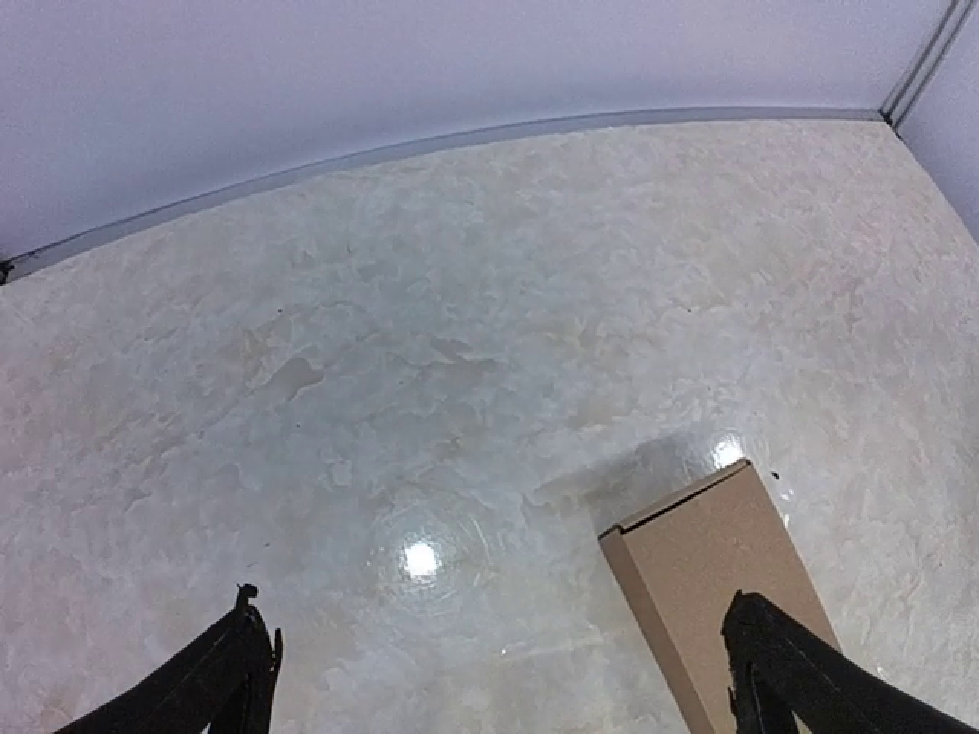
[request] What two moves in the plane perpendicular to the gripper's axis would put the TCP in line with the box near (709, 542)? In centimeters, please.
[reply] right 11.8 cm / down 11.6 cm
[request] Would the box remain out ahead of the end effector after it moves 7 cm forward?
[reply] yes
